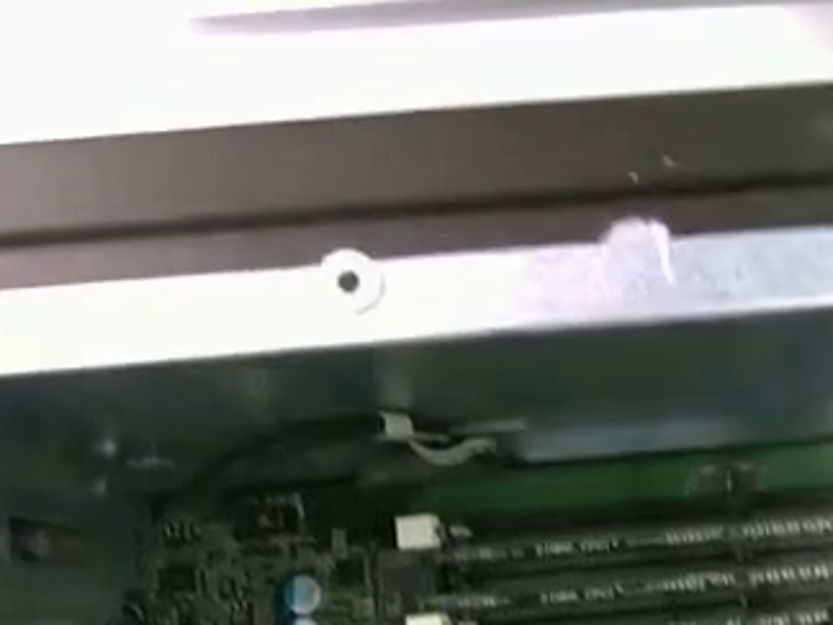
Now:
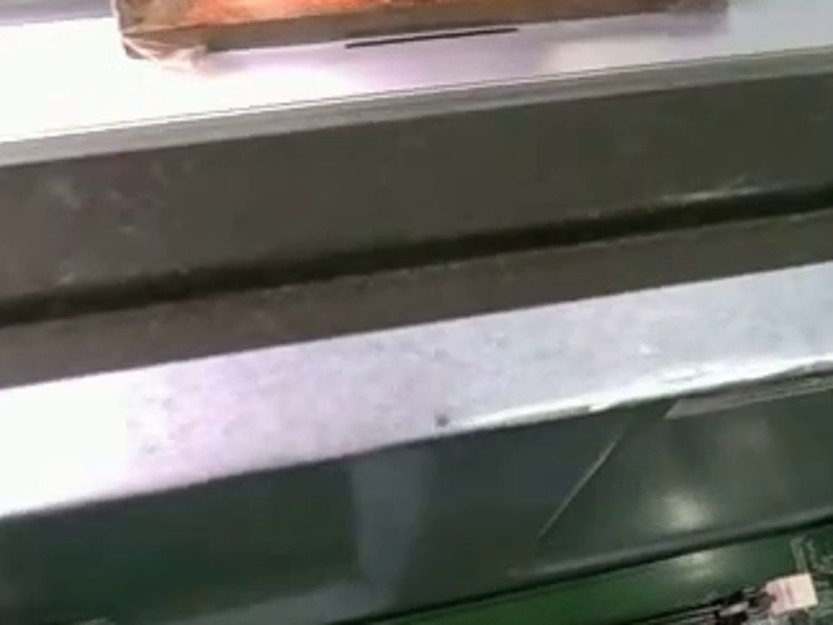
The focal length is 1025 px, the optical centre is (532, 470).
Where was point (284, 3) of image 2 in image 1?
out of view
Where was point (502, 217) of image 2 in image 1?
out of view
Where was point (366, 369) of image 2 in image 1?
out of view
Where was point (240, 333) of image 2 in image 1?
out of view
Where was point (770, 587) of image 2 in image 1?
out of view
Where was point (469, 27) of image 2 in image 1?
out of view
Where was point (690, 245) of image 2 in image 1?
out of view
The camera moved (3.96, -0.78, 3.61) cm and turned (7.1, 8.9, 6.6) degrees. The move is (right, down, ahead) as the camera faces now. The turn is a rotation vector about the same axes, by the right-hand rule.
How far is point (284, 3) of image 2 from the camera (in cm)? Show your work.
In image 1: out of view, so can't triangulate
Depth ≈ 24.4 cm
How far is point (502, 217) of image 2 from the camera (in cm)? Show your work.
In image 1: out of view, so can't triangulate
Depth ≈ 5.6 cm
